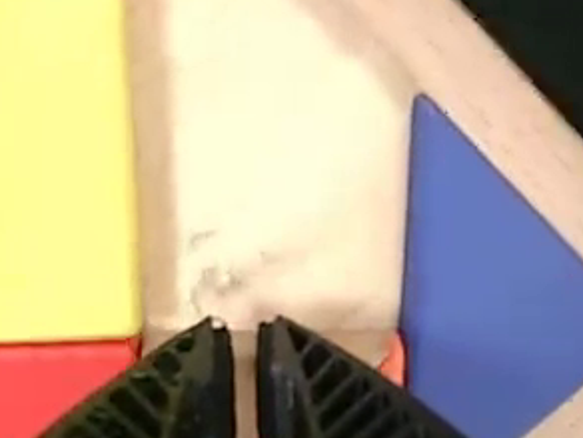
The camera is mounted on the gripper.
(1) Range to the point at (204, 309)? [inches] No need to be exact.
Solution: Close to 5 in.
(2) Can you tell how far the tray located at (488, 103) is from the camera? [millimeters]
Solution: It's about 125 mm away.
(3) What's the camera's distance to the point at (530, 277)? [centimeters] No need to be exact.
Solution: The point at (530, 277) sits about 13 cm away.
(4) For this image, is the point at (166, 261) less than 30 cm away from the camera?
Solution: yep
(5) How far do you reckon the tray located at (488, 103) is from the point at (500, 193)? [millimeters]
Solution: 14 mm
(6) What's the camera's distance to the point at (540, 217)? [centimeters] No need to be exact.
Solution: Looks like 13 cm.
